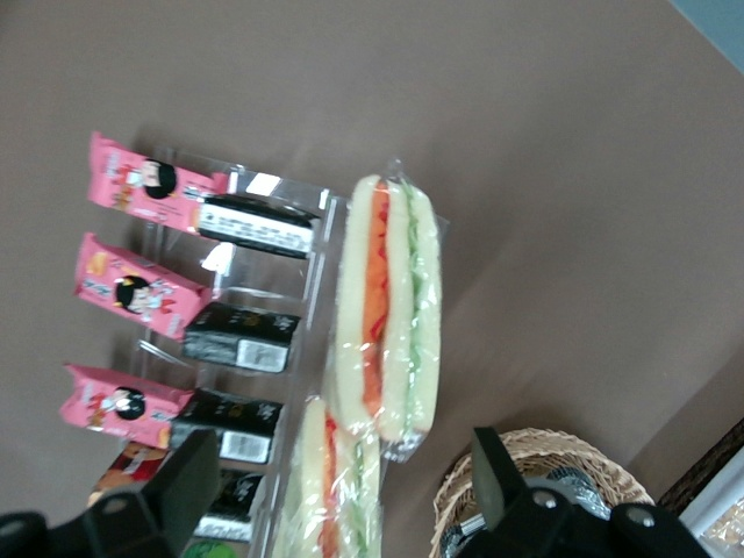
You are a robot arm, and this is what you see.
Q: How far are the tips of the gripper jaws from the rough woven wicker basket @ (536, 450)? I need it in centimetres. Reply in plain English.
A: That's about 32cm.
